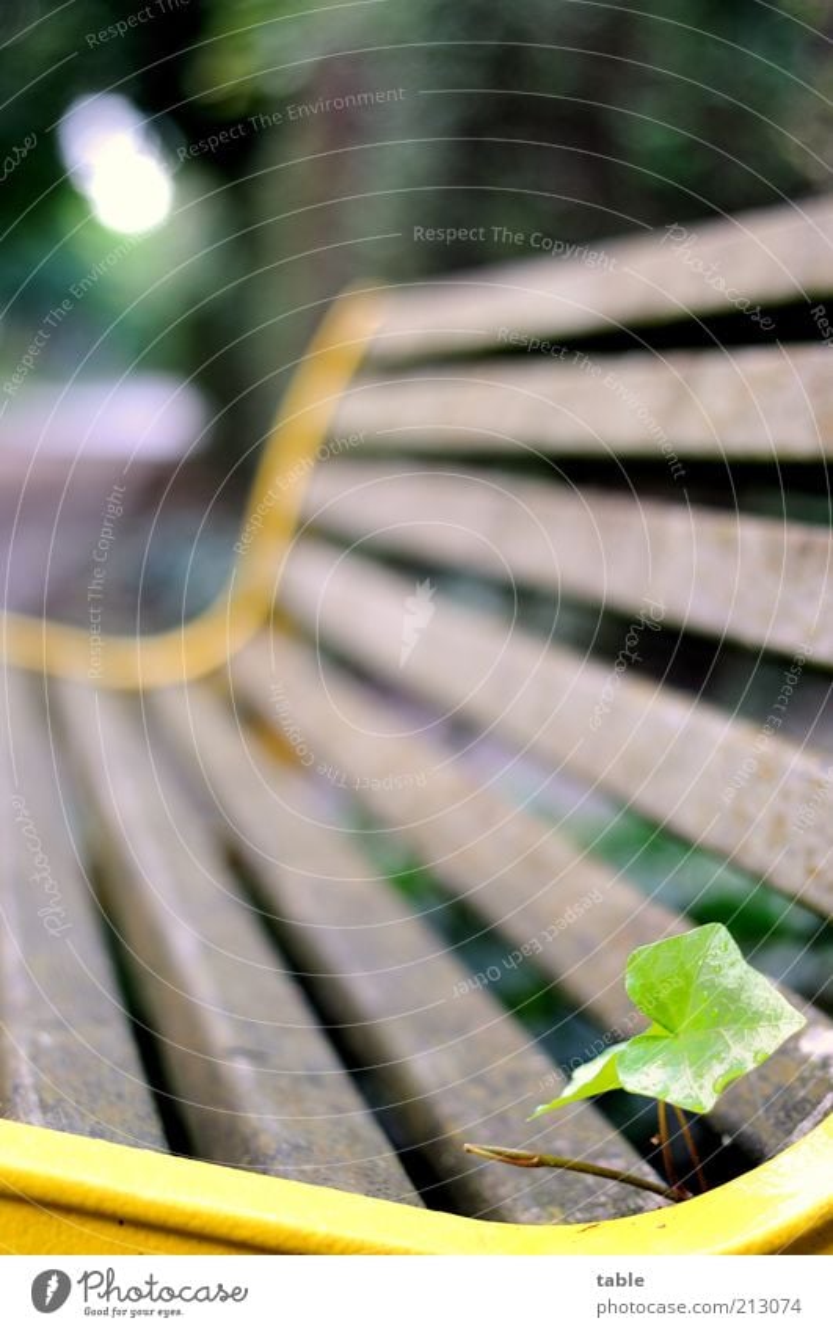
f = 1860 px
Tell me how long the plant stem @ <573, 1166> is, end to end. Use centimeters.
5.5 cm.

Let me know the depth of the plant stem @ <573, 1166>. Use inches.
The camera is 17.5 in from the plant stem @ <573, 1166>.

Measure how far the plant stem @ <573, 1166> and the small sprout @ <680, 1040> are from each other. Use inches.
It comes to 1.6 in.

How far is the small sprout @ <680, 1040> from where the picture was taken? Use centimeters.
That's 43.9 cm.

